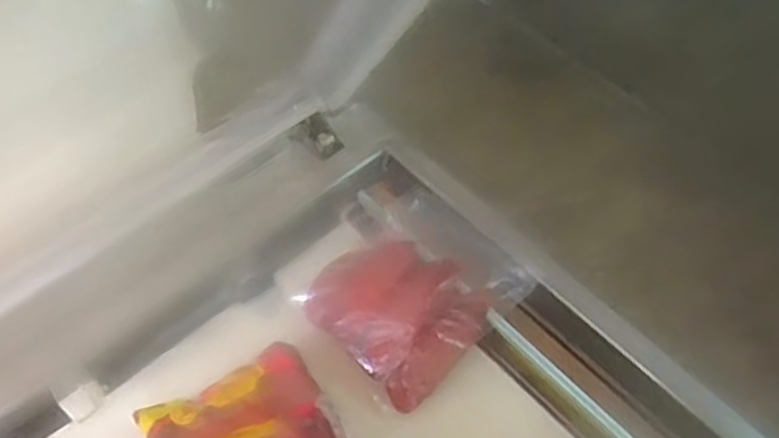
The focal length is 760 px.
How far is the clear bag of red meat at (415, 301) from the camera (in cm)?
61.8
